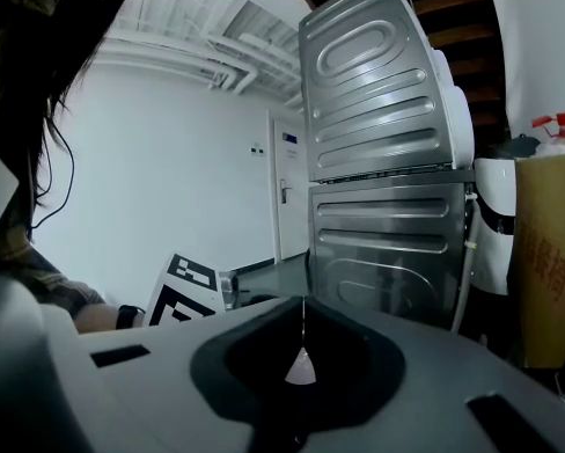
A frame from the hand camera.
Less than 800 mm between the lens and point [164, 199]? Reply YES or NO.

NO

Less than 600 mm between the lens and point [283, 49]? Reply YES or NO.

NO

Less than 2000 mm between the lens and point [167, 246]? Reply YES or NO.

YES

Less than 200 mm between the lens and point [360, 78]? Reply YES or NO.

NO

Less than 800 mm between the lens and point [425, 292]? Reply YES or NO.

YES

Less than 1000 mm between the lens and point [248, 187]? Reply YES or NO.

NO

